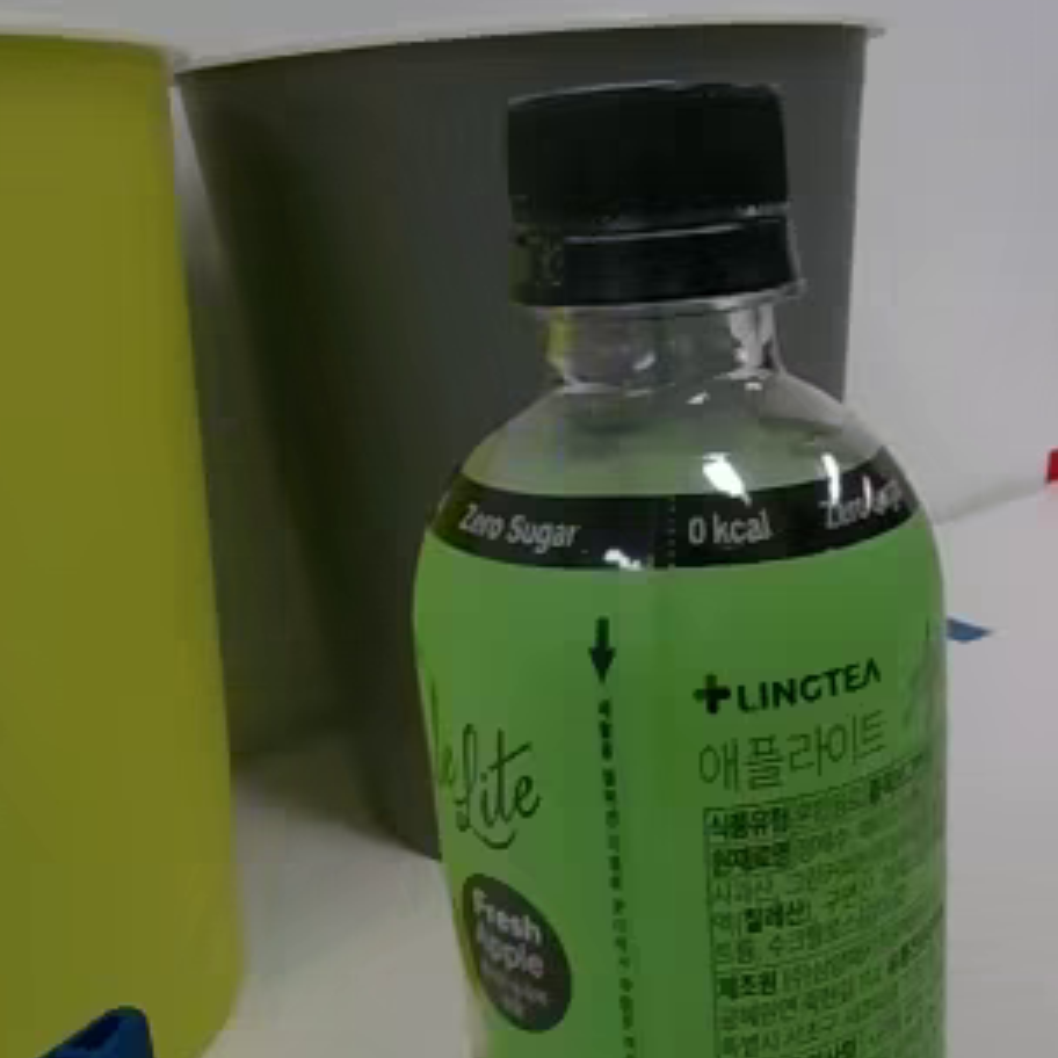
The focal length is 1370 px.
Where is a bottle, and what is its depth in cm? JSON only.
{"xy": [690, 920], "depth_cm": 14.4}
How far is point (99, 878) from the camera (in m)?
0.293
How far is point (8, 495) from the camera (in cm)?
25.5
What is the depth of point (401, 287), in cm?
33.6
